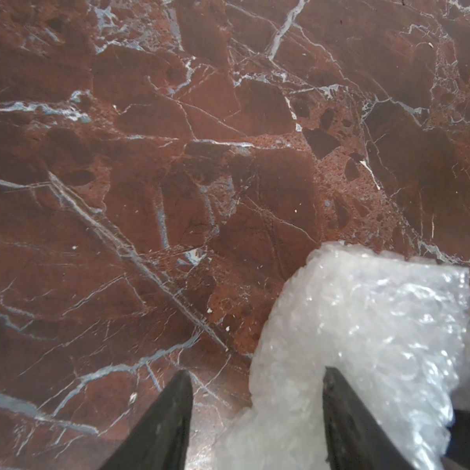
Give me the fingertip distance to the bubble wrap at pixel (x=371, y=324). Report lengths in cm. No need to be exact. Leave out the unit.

5

